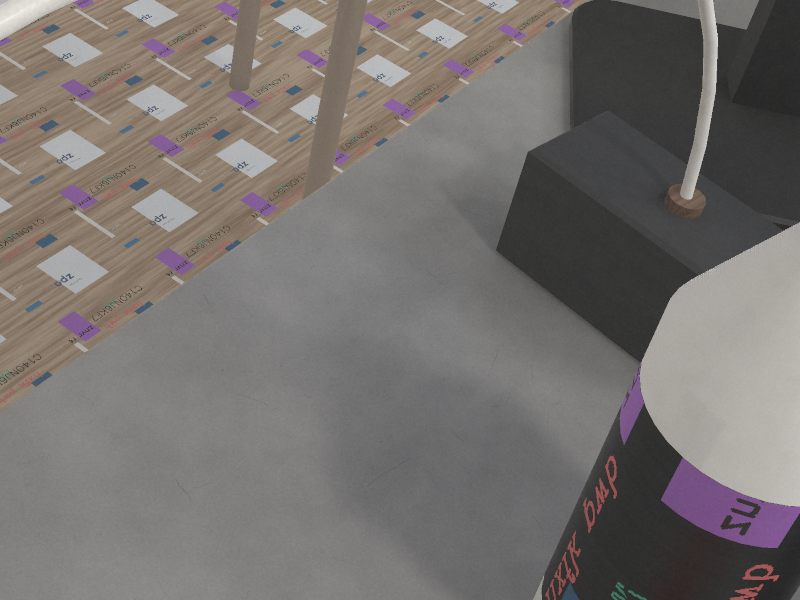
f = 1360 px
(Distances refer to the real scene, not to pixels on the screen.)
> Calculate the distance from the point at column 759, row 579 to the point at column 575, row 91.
approximately 35.1 centimetres
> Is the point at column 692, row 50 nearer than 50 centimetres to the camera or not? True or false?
false
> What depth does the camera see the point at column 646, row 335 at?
approximately 54.3 centimetres
